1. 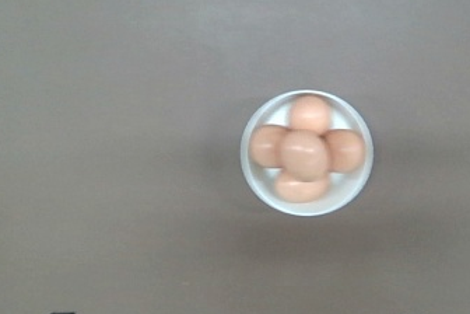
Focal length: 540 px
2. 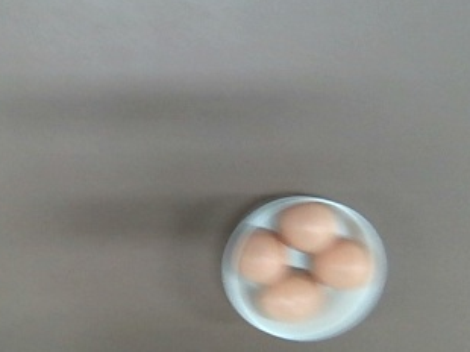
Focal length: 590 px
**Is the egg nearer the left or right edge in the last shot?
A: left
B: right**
B: right

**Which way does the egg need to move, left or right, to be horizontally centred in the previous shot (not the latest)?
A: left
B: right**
A: left

